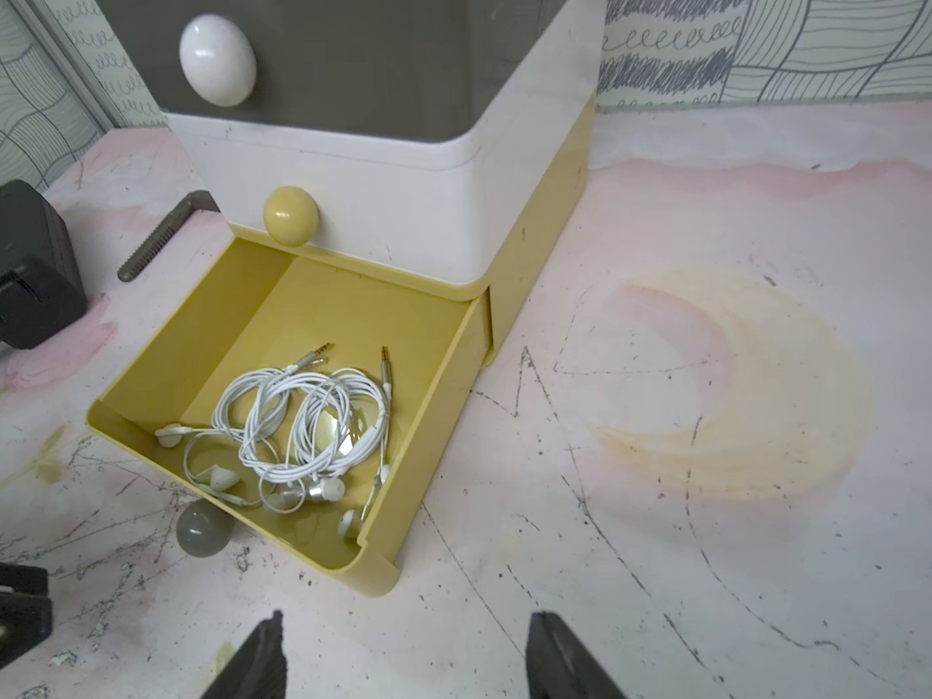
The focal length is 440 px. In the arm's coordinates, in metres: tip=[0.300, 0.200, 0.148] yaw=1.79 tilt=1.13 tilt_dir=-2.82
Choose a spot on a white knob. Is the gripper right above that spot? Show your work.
White knob: at (219, 58)
Where the gripper would land: (465, 698)
Offset right in the picture: about -0.063 m
Offset up in the picture: about 0.180 m
Picture right, in the arm's axes = (cos(yaw), sin(yaw)) = (cos(1.79), sin(1.79)) = (-0.217, 0.976)
Picture up, in the arm's axes = (-sin(yaw), cos(yaw)) = (-0.976, -0.217)
Move = offset right * picture right + offset up * picture up = -0.063 * (-0.217, 0.976) + 0.180 * (-0.976, -0.217) = (-0.162, -0.101) m
Target = tip + move = (0.300, 0.200) + (-0.162, -0.101) = (0.138, 0.099) m
Length of the move = sqrt((-0.162)^2 + (-0.101)^2) = 0.191 m
Lined up (within 0.02 m)? 0.191 >= 0.02, so no
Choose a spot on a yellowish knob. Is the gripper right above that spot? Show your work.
Yellowish knob: at (288, 207)
Where the gripper would land: (465, 698)
Offset right in the picture: about -0.064 m
Offset up in the picture: about 0.187 m
Picture right, in the arm's axes = (cos(yaw), sin(yaw)) = (cos(1.79), sin(1.79)) = (-0.217, 0.976)
Picture up, in the arm's axes = (-sin(yaw), cos(yaw)) = (-0.976, -0.217)
Move = offset right * picture right + offset up * picture up = -0.064 * (-0.217, 0.976) + 0.187 * (-0.976, -0.217) = (-0.169, -0.103) m
Target = tip + move = (0.300, 0.200) + (-0.169, -0.103) = (0.131, 0.097) m
Length of the move = sqrt((-0.169)^2 + (-0.103)^2) = 0.198 m
Lined up (within 0.02 m)? 0.198 >= 0.02, so no
